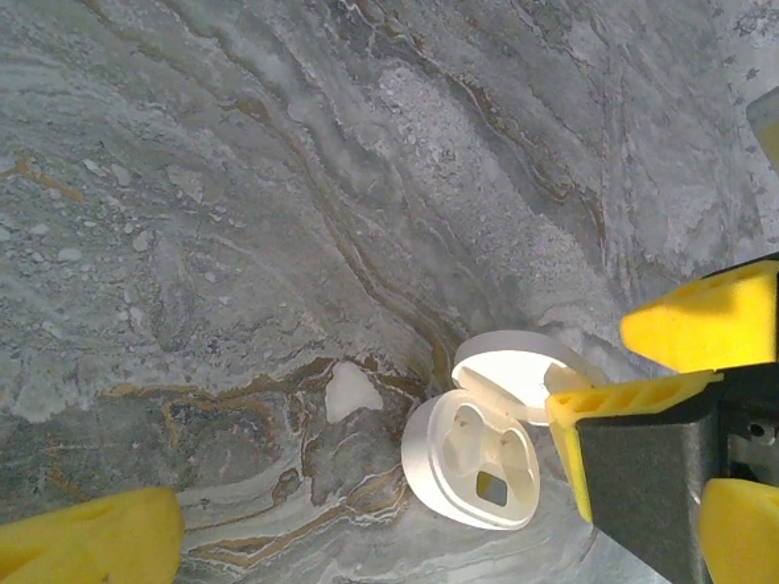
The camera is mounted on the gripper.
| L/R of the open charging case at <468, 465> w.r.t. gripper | Right |
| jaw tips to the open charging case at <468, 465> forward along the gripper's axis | 61 mm |
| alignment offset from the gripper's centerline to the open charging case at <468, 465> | 11 mm to the right, then 43 mm down |
